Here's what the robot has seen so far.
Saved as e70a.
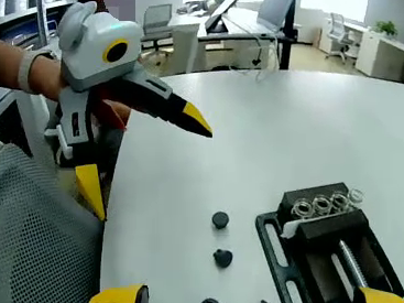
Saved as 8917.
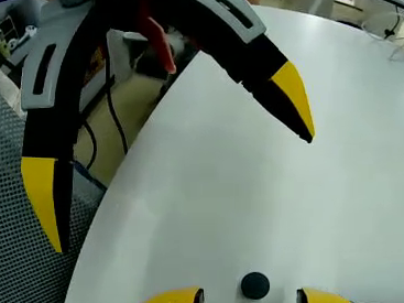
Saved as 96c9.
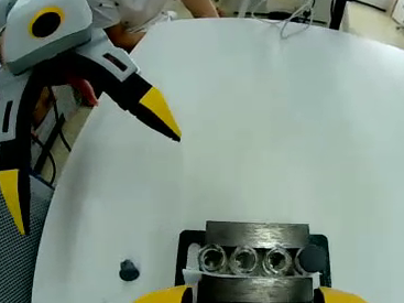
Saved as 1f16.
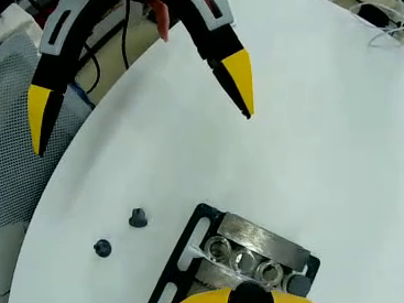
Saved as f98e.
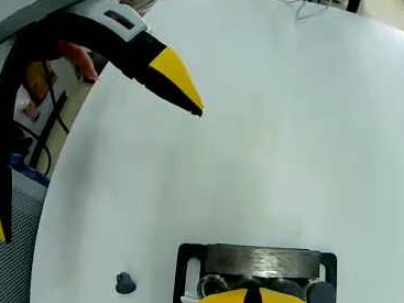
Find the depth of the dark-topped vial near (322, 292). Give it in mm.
105 mm.
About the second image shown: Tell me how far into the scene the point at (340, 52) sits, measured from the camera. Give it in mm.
303 mm.
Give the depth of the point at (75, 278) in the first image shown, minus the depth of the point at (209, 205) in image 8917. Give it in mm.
32 mm.
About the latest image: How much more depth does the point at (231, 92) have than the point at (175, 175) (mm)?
47 mm.
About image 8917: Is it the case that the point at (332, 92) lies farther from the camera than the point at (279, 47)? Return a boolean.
False
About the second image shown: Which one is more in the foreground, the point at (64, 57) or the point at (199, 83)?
The point at (64, 57).
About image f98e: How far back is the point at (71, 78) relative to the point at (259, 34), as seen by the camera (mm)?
555 mm.
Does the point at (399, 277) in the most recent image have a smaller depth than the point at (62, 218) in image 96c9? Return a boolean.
True
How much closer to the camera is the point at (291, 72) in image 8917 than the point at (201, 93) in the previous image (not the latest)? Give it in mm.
159 mm.
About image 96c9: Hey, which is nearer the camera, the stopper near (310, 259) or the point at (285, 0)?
The stopper near (310, 259).
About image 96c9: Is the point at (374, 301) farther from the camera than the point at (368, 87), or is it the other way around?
The point at (368, 87).
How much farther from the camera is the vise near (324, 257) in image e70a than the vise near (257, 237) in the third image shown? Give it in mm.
28 mm.
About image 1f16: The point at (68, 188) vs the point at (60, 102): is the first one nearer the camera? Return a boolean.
False
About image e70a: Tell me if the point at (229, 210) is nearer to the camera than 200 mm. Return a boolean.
False
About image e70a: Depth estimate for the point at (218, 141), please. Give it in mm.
383 mm.
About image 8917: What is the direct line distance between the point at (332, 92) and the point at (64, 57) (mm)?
271 mm.
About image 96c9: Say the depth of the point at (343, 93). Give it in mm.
307 mm.
